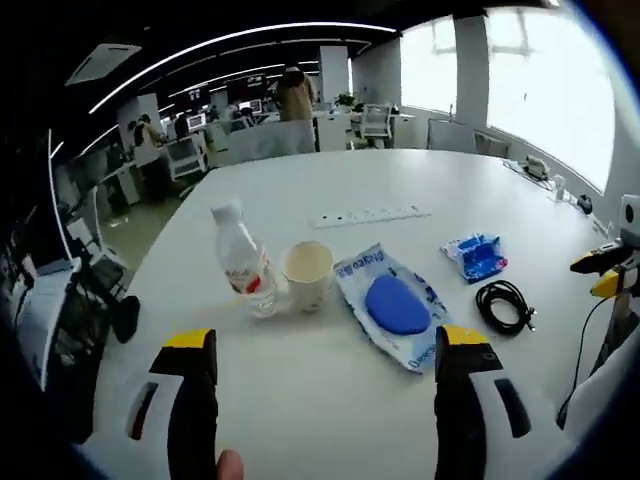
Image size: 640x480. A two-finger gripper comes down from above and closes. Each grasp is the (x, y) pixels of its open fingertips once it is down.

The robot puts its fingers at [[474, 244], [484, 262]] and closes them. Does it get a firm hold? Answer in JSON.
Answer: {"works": true}

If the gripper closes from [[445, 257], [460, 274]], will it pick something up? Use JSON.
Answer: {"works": false, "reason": "misses"}

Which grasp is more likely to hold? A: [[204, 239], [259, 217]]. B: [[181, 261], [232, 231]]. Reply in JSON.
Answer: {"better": "A", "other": "finger_hits_object"}

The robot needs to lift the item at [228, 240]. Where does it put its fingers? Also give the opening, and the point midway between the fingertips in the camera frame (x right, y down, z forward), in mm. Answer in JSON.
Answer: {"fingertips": [[212, 240], [255, 223]], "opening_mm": 49, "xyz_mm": [-94, -6, 201]}

